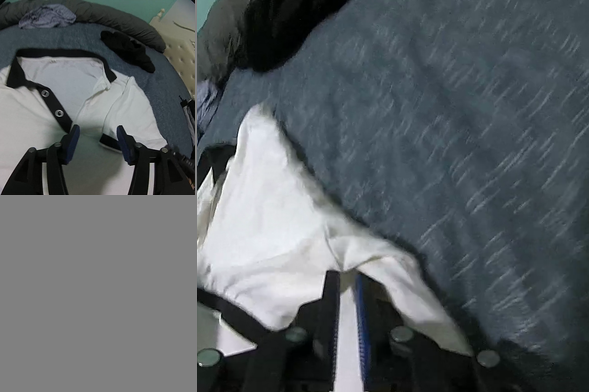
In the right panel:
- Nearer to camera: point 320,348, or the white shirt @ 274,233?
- point 320,348
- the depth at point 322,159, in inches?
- 7.0 inches
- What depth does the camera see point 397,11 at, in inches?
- 7.6 inches
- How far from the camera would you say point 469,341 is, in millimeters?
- 87 millimeters
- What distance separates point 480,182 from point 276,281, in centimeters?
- 12.3 centimeters
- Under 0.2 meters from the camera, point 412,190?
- yes
